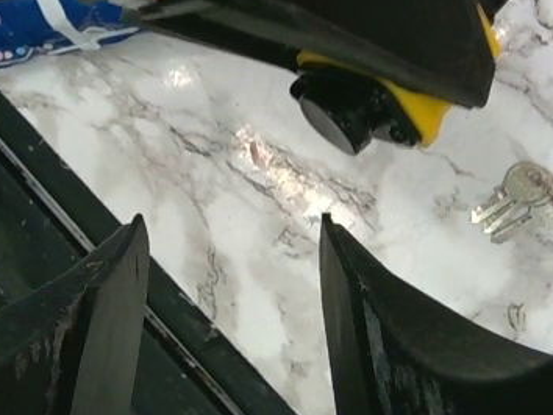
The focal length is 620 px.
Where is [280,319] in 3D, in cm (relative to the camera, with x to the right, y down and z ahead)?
(0.2, 6.1, 34.5)

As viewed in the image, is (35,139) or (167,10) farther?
(35,139)

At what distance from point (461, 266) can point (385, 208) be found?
47mm

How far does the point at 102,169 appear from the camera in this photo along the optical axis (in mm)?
374

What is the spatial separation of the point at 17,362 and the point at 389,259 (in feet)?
0.87

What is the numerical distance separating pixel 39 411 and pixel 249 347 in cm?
28.2

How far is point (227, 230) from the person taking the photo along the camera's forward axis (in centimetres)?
35.0

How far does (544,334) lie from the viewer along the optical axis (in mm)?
301

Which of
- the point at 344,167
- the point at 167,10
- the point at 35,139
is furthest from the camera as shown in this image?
the point at 35,139

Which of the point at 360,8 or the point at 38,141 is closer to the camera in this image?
the point at 360,8

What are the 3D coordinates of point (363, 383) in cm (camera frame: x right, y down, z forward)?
(1.3, 2.6, 9.4)

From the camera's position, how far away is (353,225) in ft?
1.07

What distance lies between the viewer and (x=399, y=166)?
0.31 metres

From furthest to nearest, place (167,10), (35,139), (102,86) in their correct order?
1. (35,139)
2. (102,86)
3. (167,10)

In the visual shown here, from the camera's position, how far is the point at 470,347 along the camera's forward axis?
7.9 centimetres

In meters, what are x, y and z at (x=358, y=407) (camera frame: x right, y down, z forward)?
(0.013, 0.031, 0.100)

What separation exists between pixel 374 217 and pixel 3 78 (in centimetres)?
25.8

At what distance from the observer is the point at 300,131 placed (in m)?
0.33

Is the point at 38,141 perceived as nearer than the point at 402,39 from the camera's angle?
No

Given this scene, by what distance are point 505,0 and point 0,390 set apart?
0.498 feet

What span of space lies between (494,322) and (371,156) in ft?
0.33

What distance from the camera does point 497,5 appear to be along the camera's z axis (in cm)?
16.0

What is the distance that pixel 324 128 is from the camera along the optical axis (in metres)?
0.17
